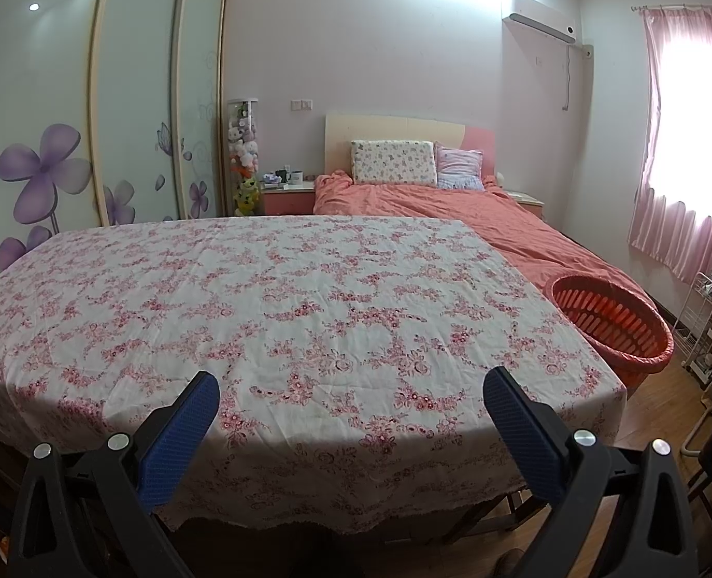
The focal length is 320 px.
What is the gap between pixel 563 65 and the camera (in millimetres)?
2139

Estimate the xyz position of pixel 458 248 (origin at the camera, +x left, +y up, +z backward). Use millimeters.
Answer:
(-198, 78, -591)

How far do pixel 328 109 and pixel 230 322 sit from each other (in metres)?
2.49

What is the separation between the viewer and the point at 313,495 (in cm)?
25.4

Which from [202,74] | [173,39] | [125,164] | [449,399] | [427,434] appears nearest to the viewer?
[427,434]

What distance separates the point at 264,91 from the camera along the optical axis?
218.6 cm

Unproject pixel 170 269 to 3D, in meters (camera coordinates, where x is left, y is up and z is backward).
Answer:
(0.306, 0.032, -0.464)

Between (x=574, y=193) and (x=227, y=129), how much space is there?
3466mm

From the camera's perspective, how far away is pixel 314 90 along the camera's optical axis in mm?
2233

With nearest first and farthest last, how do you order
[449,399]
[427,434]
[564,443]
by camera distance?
[564,443] → [427,434] → [449,399]

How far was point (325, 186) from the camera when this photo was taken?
7.153 feet

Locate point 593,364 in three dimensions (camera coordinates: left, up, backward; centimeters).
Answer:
(-28.3, -9.2, -29.7)

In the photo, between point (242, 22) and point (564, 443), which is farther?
point (242, 22)

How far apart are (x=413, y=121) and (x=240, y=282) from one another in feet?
8.05

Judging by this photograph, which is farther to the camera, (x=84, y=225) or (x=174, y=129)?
(x=174, y=129)

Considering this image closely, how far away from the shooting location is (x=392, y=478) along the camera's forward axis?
249mm

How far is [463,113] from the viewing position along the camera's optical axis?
2410 millimetres

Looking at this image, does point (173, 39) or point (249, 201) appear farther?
point (249, 201)

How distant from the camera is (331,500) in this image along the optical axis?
259 millimetres

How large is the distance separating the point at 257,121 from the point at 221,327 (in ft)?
8.26

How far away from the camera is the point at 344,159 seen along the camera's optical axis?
2429 millimetres

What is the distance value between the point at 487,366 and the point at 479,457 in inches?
3.74

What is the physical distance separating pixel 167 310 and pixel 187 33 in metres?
2.08
